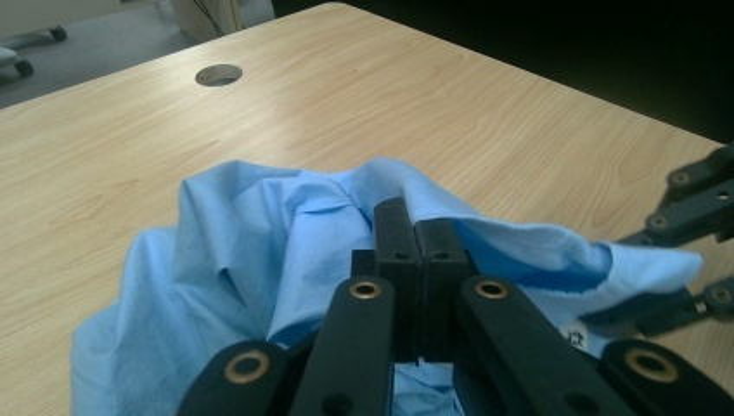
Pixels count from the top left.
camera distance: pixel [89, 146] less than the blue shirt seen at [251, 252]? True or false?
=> false
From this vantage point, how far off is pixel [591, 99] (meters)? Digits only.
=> 0.382
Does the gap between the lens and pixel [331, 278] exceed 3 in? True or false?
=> true
